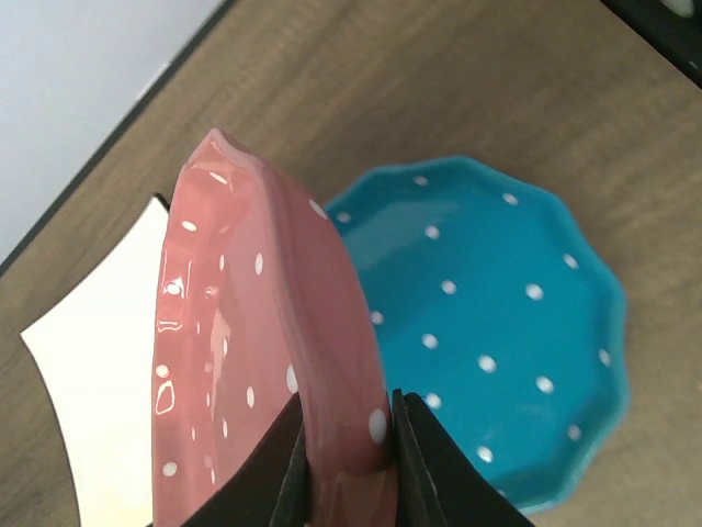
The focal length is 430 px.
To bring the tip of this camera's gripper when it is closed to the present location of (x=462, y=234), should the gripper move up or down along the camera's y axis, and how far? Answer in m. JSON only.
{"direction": "up", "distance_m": 0.050}

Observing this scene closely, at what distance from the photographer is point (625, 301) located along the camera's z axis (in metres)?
0.211

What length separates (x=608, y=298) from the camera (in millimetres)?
195

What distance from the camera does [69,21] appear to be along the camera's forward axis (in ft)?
1.115

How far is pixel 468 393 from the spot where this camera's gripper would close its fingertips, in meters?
0.153

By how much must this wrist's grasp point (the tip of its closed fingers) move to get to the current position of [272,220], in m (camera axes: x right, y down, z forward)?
(-0.019, -0.044, 0.001)

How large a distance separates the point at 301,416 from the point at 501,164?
0.211m

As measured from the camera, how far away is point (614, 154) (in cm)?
22.0

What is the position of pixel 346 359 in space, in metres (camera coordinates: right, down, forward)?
(-0.001, 0.019, 0.084)

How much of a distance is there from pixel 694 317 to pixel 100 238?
1.482 ft

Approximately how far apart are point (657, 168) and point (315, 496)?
22.8 cm

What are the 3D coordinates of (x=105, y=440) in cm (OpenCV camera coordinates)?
(-20.2, 14.8, 35.3)

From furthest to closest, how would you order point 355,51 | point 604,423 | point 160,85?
1. point 160,85
2. point 355,51
3. point 604,423

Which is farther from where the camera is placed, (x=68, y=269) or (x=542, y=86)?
(x=68, y=269)

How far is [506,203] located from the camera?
22.2 centimetres

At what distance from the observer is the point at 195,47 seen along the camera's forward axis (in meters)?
0.397

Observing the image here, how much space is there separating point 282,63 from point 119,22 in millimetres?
156

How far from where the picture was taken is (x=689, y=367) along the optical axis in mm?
197

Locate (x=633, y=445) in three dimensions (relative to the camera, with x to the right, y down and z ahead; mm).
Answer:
(137, 88, 204)

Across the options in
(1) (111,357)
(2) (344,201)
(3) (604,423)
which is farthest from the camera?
(1) (111,357)

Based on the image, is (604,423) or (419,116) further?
(419,116)

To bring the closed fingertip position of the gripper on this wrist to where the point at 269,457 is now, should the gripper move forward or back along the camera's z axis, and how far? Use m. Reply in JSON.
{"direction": "back", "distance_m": 0.030}

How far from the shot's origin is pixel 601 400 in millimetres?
195

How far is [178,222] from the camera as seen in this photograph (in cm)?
18.8

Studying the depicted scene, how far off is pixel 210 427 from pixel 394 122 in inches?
8.22

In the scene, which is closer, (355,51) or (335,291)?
(335,291)

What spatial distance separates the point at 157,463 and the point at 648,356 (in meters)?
0.242
